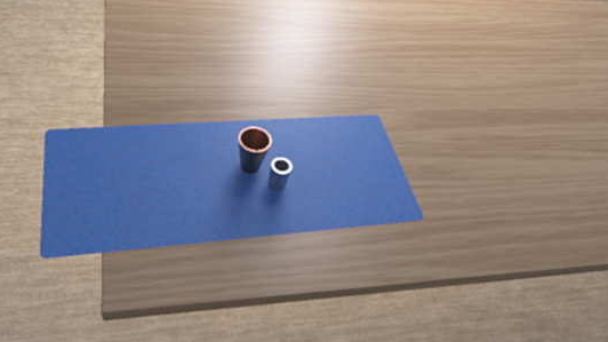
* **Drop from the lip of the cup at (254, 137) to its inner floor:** 2.6 inches
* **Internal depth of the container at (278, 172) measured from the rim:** 2.0 inches
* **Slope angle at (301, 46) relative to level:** 0 degrees
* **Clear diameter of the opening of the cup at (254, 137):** 2.1 inches
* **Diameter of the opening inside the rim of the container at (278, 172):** 1.1 inches
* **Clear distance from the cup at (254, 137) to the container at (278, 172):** 0.7 inches
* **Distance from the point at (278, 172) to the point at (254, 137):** 3.4 inches
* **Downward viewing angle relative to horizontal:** 49 degrees
